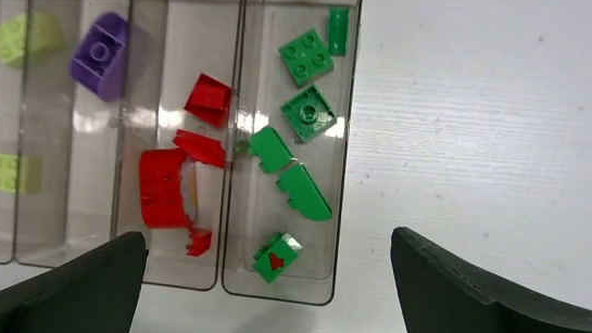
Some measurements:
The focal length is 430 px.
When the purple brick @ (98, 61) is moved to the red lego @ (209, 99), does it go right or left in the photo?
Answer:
right
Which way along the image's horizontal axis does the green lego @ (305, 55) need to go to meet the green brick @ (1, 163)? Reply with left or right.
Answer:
left
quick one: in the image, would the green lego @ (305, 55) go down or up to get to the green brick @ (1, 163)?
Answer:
down
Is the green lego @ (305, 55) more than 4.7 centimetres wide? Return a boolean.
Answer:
false
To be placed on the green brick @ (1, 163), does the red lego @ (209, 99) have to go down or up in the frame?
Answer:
down
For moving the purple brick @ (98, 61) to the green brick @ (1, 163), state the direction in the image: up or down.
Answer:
down
